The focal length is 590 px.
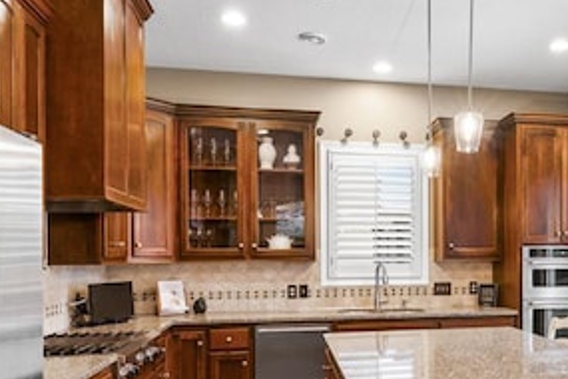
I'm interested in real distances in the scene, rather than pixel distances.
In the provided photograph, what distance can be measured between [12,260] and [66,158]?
150cm

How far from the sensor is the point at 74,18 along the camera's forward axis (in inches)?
119

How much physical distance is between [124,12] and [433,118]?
9.50ft

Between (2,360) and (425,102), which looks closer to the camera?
(2,360)

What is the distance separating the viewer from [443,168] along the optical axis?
5.01 m

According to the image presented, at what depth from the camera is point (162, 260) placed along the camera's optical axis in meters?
4.87

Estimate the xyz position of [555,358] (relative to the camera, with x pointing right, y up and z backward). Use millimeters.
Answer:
(1176, -734, -2354)

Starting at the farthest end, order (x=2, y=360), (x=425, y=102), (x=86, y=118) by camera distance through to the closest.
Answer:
(x=425, y=102), (x=86, y=118), (x=2, y=360)

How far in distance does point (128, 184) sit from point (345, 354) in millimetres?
1478

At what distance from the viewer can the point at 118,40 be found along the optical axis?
3268 millimetres

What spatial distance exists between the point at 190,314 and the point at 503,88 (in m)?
3.41

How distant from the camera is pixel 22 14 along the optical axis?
9.07ft

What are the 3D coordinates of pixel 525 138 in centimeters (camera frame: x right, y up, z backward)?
(200, 43, -467)

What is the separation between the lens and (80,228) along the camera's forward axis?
372cm

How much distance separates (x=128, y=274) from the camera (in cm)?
520

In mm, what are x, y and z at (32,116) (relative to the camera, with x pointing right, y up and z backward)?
(-1008, 288, -2841)

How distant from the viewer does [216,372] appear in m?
4.56

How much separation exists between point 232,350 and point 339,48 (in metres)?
2.40

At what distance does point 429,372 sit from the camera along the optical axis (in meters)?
2.18

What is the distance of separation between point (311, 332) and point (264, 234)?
1.04m

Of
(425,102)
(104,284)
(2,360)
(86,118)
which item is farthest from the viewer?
(425,102)

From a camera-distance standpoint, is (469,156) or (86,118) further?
(469,156)

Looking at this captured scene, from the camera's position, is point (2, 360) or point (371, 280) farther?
point (371, 280)
